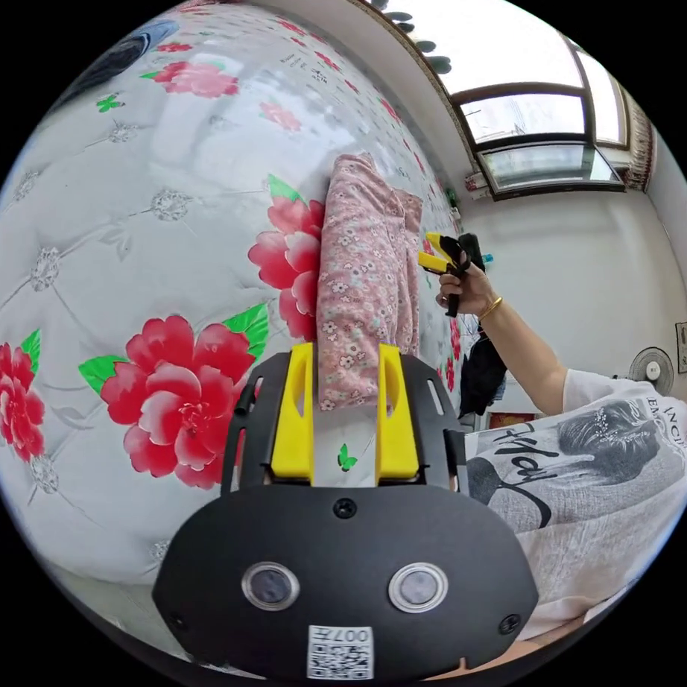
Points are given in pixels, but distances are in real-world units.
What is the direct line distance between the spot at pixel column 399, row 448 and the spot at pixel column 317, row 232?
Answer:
~0.221 m
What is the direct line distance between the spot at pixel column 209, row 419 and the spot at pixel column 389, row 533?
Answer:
~0.130 m
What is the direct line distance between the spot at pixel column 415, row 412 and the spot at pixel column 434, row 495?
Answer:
~0.036 m
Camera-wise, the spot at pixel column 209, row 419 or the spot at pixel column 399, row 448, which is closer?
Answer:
the spot at pixel column 399, row 448
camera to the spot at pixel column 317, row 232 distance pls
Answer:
~0.213 m
